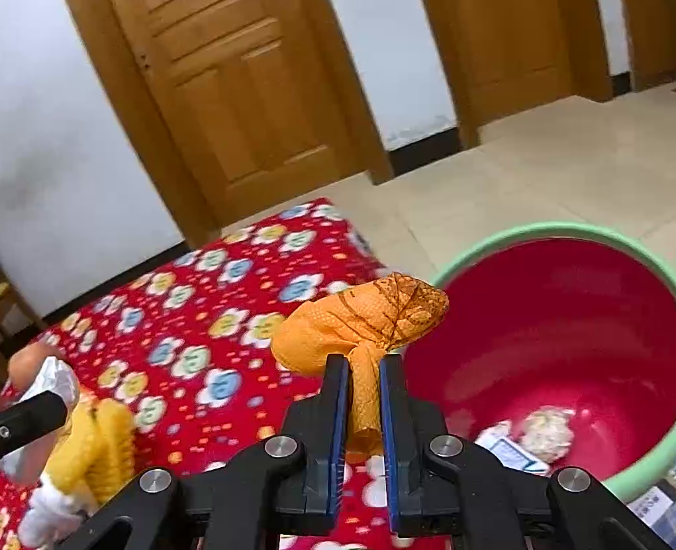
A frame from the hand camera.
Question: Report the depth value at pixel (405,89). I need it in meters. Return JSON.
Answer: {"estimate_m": 1.579}

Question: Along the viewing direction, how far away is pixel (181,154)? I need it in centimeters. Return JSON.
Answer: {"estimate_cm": 180.7}

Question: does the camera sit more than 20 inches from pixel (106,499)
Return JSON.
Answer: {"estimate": false}

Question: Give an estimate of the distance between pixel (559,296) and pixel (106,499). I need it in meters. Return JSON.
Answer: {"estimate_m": 0.410}

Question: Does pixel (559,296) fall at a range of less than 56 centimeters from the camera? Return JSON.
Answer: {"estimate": true}

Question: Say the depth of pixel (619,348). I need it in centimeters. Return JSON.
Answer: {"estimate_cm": 32.2}

